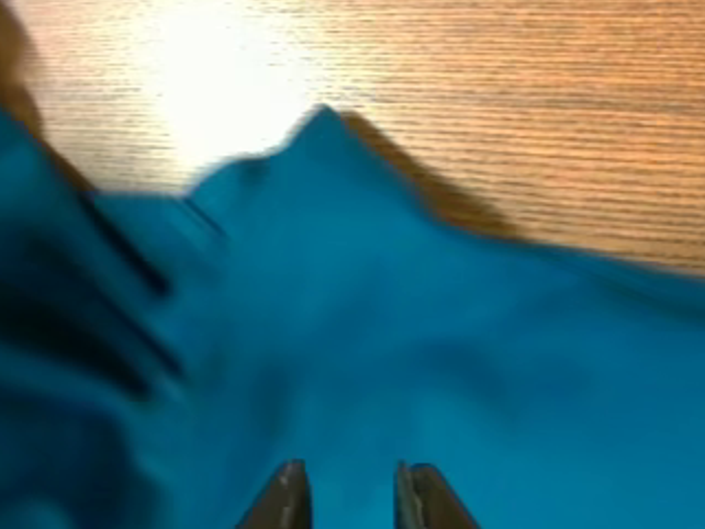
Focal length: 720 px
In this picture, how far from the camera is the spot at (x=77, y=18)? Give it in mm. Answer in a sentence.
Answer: The camera is 327 mm from the spot at (x=77, y=18).
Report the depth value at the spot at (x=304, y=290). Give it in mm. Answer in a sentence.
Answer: That's 273 mm.
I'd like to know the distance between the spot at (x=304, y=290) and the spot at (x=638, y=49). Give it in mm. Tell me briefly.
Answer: Close to 144 mm.
